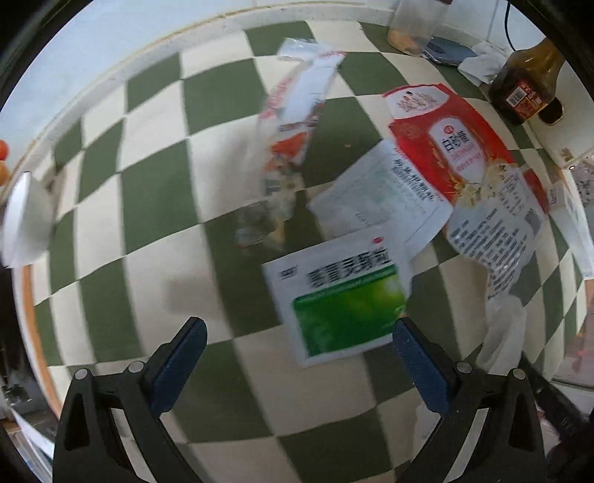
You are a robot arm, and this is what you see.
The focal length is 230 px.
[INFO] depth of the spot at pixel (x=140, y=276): 156 millimeters.
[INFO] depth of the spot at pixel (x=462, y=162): 165 millimeters.
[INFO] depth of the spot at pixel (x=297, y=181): 166 millimeters.
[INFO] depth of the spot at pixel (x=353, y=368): 141 millimeters.
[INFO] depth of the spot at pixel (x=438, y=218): 158 millimeters.
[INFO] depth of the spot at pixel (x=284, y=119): 174 millimeters.
